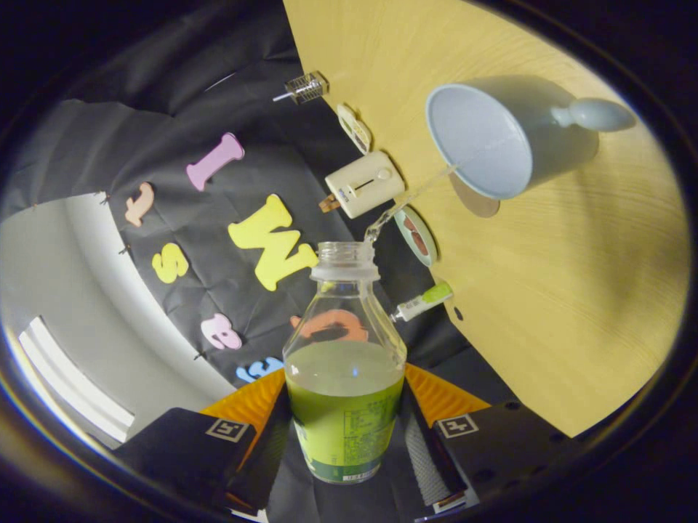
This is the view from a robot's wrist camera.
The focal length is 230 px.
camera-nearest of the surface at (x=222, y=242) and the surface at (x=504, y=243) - the surface at (x=504, y=243)
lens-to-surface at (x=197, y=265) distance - 37 in
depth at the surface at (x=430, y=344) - 37 in
